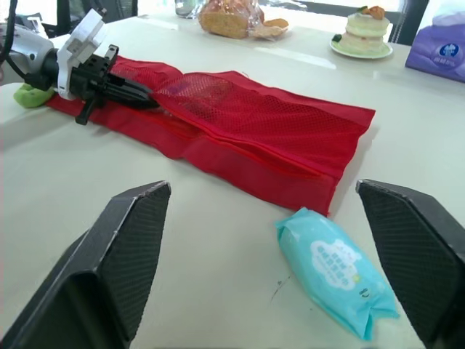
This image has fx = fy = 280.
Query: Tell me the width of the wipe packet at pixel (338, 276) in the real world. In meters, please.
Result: 0.050 meters
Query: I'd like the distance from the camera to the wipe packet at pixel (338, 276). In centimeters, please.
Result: 19.3 centimeters
